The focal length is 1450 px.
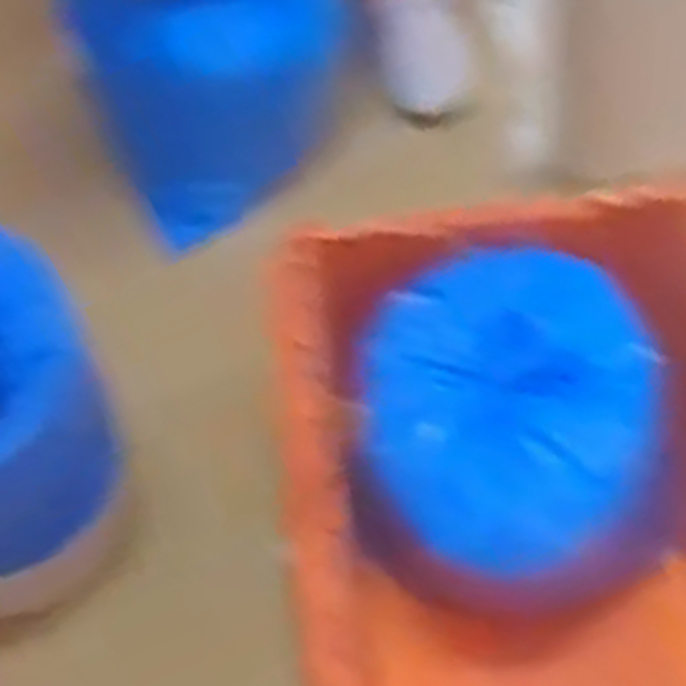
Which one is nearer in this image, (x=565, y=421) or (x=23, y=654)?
(x=565, y=421)

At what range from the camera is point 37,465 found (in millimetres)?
1479

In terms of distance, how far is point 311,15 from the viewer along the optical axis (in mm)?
1835

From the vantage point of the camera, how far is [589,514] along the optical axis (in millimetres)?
1398

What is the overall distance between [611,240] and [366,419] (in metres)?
0.30

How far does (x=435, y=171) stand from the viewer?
202.8cm

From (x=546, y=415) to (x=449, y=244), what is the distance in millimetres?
213

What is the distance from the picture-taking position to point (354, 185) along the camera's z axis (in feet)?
6.72

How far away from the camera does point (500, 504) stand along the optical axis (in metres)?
1.40

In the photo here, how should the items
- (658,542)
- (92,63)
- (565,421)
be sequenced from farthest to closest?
(92,63) → (658,542) → (565,421)

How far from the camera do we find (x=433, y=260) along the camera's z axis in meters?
1.48

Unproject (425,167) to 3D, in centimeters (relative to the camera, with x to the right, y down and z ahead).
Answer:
(11.5, -24.1, 203.0)

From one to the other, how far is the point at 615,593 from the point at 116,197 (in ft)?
2.94

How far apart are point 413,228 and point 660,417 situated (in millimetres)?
326

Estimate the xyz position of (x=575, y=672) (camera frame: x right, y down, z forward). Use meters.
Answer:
(0.255, 0.362, 1.560)

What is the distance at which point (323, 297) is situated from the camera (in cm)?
147.3

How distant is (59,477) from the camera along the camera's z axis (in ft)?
4.88

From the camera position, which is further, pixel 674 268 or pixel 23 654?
pixel 23 654

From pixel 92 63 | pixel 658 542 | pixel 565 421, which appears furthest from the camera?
pixel 92 63

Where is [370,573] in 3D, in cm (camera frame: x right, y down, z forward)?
(3.1, 25.6, 159.7)

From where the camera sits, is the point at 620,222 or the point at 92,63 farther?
the point at 92,63

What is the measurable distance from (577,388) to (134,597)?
0.54 metres

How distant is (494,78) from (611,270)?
61.8 centimetres
